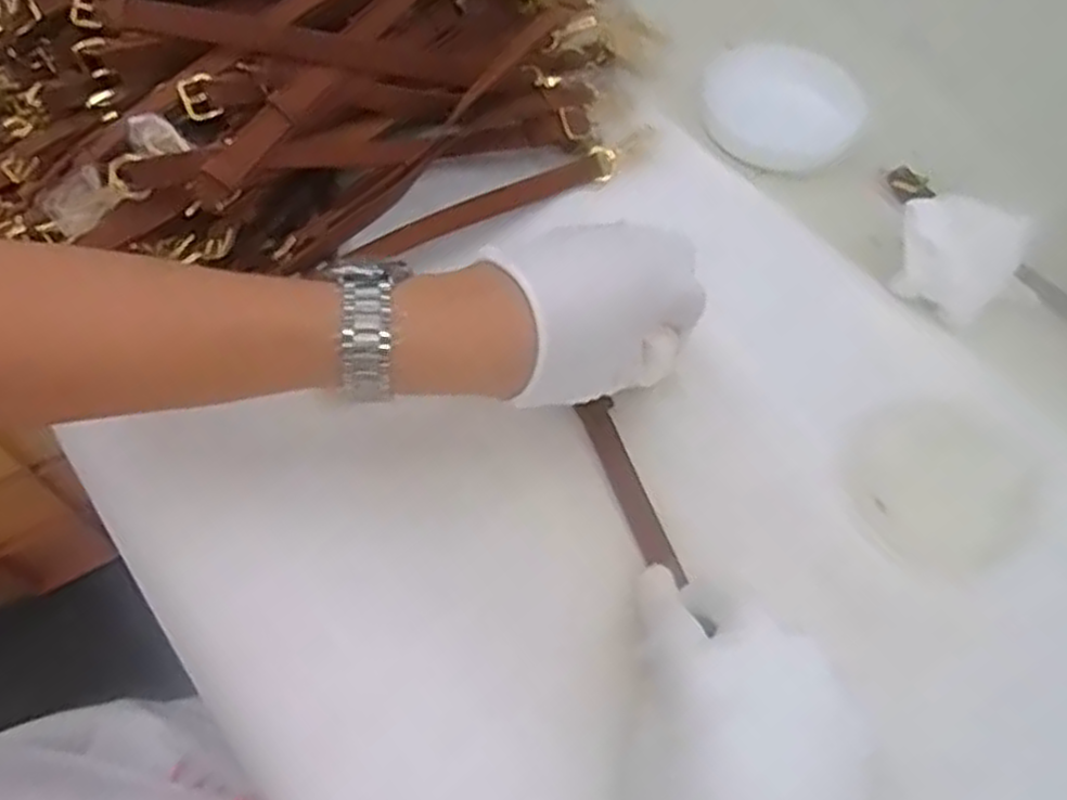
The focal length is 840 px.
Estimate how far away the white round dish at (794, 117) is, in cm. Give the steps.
Endpoints: (700, 109), (868, 109)
True span ≈ 12.1 cm
Span in pixels = 868 - 700 = 168 px
Depth = focal length * true span / span in pixels = 840 * 12.1 / 168 = 60.5 cm
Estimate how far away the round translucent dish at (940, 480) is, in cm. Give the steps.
Endpoints: (844, 484), (1037, 484)
True span ≈ 10.6 cm
Span in pixels = 1037 - 844 = 193 px
Depth = focal length * true span / span in pixels = 840 * 10.6 / 193 = 46.1 cm
